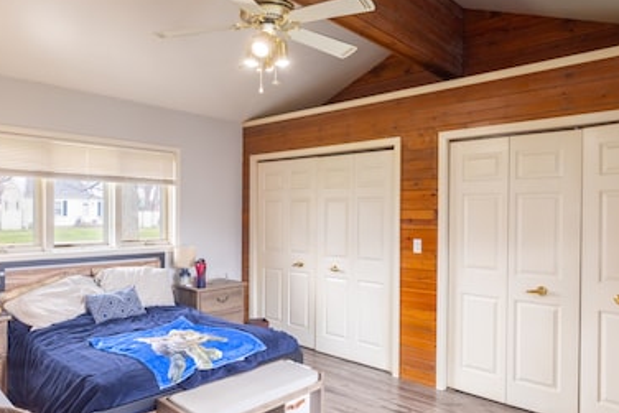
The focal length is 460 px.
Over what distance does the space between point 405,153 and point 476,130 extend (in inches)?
23.7

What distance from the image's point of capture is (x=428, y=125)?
150 inches

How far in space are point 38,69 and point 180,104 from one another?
1300mm

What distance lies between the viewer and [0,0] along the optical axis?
9.04 feet

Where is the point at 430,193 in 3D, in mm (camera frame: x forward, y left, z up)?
(3799, -978, 101)

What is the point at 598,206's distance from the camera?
3.09 meters

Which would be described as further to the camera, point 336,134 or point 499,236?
point 336,134

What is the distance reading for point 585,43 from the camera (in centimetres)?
351

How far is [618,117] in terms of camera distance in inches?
118

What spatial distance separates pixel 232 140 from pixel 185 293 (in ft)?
5.88

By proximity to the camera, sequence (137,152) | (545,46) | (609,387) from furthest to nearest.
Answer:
1. (137,152)
2. (545,46)
3. (609,387)

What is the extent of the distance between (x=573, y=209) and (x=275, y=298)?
296 centimetres

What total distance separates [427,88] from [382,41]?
89 centimetres

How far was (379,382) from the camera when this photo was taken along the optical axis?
3.82 metres

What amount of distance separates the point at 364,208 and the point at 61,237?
2690 millimetres

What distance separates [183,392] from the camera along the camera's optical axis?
2.40m

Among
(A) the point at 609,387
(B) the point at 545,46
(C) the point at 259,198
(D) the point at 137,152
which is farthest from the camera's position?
(C) the point at 259,198

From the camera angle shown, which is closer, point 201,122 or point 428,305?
point 428,305

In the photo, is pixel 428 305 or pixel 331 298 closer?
pixel 428 305

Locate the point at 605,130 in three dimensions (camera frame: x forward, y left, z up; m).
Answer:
(3.06, -1.90, 0.48)

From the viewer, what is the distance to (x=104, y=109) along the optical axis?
409 cm

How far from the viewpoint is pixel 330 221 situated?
14.8 feet

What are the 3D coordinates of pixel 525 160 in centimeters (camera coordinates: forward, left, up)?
(340, -155, 33)
